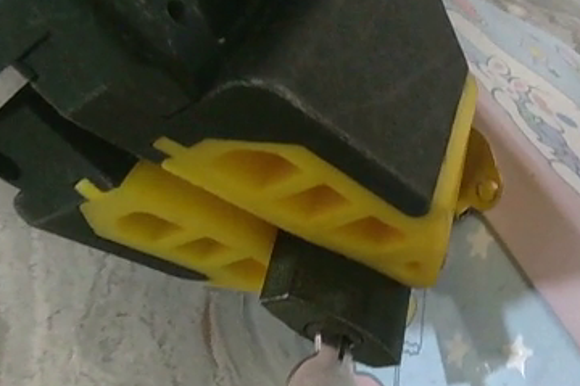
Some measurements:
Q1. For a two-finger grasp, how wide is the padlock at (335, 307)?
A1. 0.014 m

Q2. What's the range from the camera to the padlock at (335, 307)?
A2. 0.109 m

